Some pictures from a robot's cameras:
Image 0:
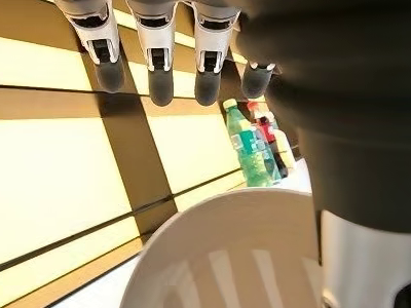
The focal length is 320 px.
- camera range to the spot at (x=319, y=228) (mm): 82
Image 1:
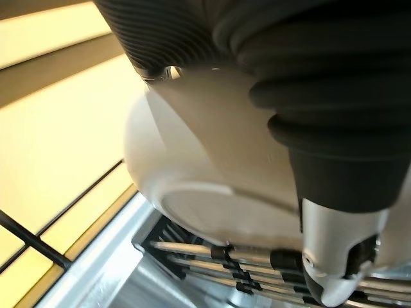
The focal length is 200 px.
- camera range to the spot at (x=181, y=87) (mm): 91
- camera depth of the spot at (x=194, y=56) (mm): 77
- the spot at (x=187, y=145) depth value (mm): 100
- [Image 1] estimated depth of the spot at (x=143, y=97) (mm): 100
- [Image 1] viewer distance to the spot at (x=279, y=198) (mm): 101
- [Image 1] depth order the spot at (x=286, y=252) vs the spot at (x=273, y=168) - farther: spot at (x=286, y=252)
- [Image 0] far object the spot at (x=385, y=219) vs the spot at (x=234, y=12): spot at (x=234, y=12)
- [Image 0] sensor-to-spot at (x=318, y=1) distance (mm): 51
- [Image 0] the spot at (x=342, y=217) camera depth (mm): 71
